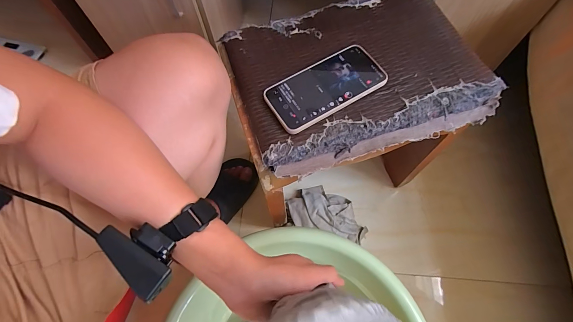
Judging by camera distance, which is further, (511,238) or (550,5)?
(511,238)

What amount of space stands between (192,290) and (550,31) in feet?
3.051

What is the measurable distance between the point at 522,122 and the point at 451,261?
0.429 meters

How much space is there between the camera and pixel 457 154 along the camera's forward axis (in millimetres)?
817

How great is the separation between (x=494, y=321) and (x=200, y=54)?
0.814m

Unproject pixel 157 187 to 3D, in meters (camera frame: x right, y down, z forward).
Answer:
(-0.123, 0.025, 0.273)

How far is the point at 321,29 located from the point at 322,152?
0.215m

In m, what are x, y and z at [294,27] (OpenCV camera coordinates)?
(0.013, -0.218, 0.471)

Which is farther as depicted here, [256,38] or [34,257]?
[256,38]

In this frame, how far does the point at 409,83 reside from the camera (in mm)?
411

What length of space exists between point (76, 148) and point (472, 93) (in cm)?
47.5

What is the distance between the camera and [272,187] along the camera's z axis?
46.3cm

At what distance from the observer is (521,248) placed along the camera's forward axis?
717 mm

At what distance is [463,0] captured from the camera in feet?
2.033

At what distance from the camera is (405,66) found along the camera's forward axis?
1.384 feet

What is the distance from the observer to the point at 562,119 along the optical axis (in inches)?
23.13

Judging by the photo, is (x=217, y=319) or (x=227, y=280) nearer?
(x=227, y=280)

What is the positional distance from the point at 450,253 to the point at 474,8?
570mm

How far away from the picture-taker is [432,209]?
0.766 meters

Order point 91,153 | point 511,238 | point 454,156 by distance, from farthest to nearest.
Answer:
point 454,156, point 511,238, point 91,153

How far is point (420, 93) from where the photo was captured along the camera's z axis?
0.405 metres

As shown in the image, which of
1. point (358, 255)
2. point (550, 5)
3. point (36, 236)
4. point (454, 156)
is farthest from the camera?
point (454, 156)

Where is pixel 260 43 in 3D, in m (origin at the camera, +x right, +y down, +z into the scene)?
(-0.041, -0.187, 0.457)
